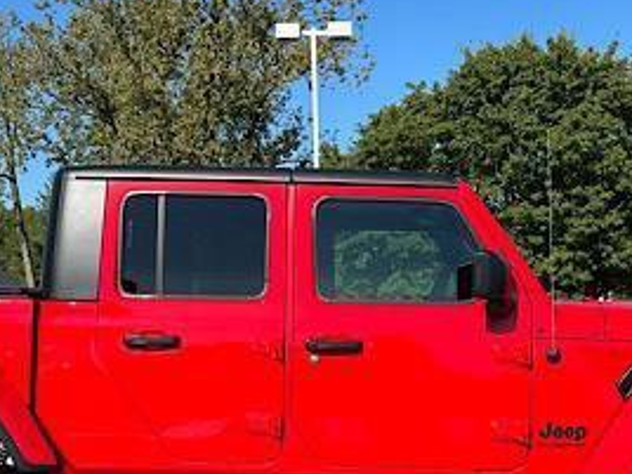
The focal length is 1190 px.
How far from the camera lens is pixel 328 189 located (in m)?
5.46

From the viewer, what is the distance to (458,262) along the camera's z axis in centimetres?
535

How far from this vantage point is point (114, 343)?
5.21 m

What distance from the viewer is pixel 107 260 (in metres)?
5.37

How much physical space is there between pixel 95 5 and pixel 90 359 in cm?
2707

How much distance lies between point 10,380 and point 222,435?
3.17 feet

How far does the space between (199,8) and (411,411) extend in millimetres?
24324

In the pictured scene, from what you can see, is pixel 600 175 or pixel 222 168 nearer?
pixel 222 168

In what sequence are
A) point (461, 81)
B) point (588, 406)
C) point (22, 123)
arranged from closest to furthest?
1. point (588, 406)
2. point (22, 123)
3. point (461, 81)

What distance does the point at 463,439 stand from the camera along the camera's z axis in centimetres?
511

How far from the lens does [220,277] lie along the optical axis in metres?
5.37

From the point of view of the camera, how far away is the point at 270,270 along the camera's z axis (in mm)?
5330

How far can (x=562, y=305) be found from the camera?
207 inches

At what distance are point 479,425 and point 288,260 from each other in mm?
1118

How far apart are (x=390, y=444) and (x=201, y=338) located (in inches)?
37.3

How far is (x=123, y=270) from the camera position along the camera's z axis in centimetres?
536

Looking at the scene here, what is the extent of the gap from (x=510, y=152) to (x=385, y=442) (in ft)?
134

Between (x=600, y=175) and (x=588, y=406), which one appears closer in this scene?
(x=588, y=406)

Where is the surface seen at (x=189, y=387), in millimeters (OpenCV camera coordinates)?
(-556, 665, 5194)

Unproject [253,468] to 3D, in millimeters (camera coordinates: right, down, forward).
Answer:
(-276, 1020, 5181)

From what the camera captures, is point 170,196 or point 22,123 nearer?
point 170,196

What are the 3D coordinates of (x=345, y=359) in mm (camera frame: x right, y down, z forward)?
(129, 536, 5166)

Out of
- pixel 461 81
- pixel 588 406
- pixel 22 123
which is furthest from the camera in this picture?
pixel 461 81
